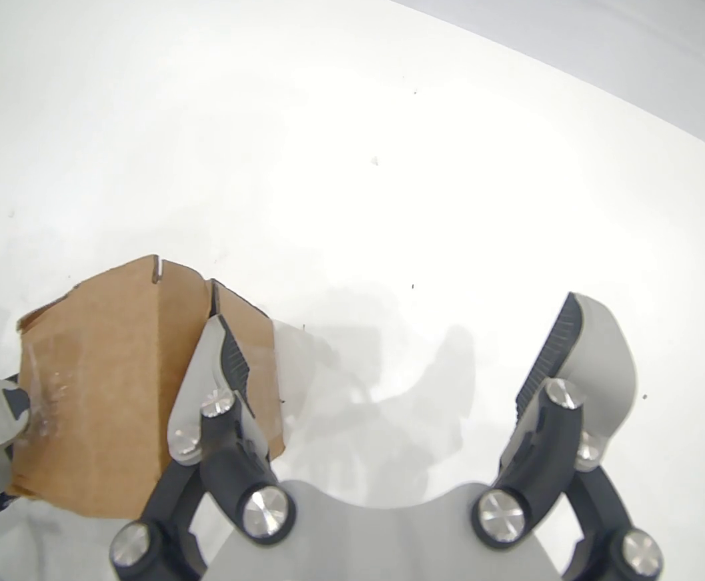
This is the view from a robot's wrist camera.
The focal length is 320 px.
Q: If you measured straight from point (x=281, y=194) to point (x=417, y=484) with a ruler, what would you get (inches)? Round it. Return JSON.
A: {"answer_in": 9}
Q: checking depth order, point (x=565, y=56) or point (x=329, y=219) nearer the camera? Return JSON.
A: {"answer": "point (x=329, y=219)"}
Q: What's the camera depth reading for point (x=489, y=250) (inches)? Round it. Return JSON.
A: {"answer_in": 9}
Q: I'm trying to figure out if point (x=261, y=284) or point (x=45, y=488) is closer to the camera. Which? Return JSON.
A: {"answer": "point (x=45, y=488)"}
